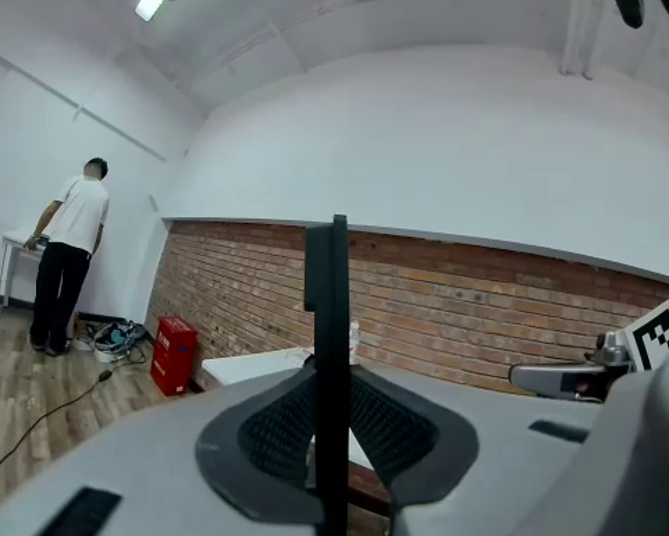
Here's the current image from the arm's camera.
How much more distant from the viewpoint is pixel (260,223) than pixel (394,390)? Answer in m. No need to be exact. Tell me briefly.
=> Looks like 1.4 m.
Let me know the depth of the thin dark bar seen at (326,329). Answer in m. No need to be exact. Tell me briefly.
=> 0.1 m.
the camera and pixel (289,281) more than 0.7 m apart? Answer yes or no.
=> Yes
